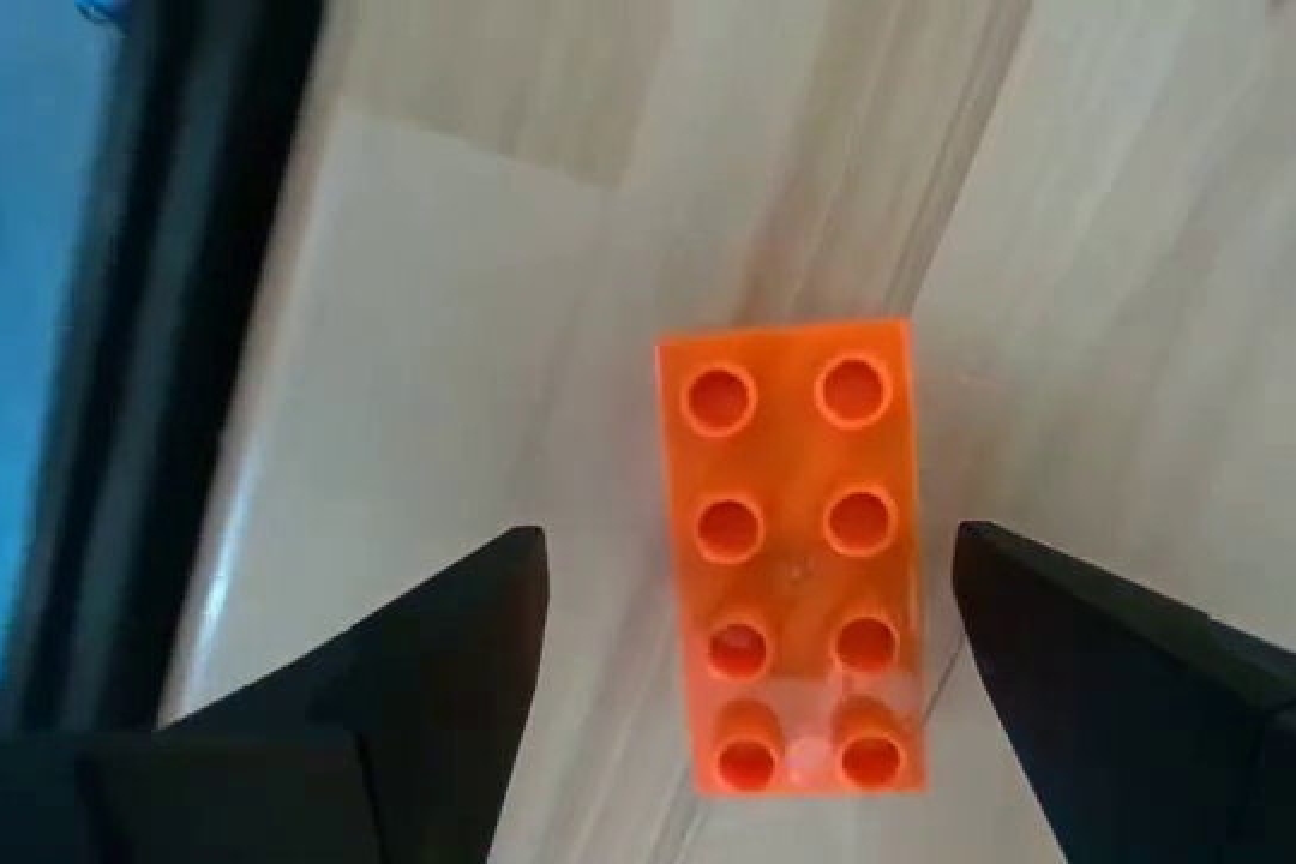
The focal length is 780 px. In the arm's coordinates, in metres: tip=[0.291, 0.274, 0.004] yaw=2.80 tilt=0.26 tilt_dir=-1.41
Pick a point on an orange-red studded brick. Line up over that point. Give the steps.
Orange-red studded brick: at (790, 558)
Spot straight below the gripper: (761, 557)
Offset right in the image ≈ 0.004 m
Offset up in the image ≈ 0.004 m
Image right, in the arm's axes = (cos(yaw), sin(yaw)) = (cos(2.80), sin(2.80)) = (-0.942, 0.335)
Image up, in the arm's axes = (-sin(yaw), cos(yaw)) = (-0.335, -0.942)
Move = offset right × image right + offset up × image up = 0.004 × (-0.942, 0.335) + 0.004 × (-0.335, -0.942) = (-0.005, -0.002) m
New position = tip + move = (0.291, 0.274) + (-0.005, -0.002) = (0.286, 0.272) m
Length of the move = √((-0.005)² + (-0.002)²) = 0.005 m
Already lined up (within 0.02 m)? 0.005 < 0.02, so yes
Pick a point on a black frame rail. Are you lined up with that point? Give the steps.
Black frame rail: at (150, 361)
Spot straight below the gripper: (761, 557)
Offset right in the image ≈ -0.097 m
Offset up in the image ≈ 0.026 m
Image right, in the arm's axes = (cos(yaw), sin(yaw)) = (cos(2.80), sin(2.80)) = (-0.942, 0.335)
Image up, in the arm's axes = (-sin(yaw), cos(yaw)) = (-0.335, -0.942)
Move = offset right × image right + offset up × image up = -0.097 × (-0.942, 0.335) + 0.026 × (-0.335, -0.942) = (0.083, -0.057) m
New position = tip + move = (0.291, 0.274) + (0.083, -0.057) = (0.374, 0.217) m
Length of the move = √(0.083² + (-0.057)²) = 0.101 m
Lined up (within 0.02 m)? 0.101 ≥ 0.02, so no
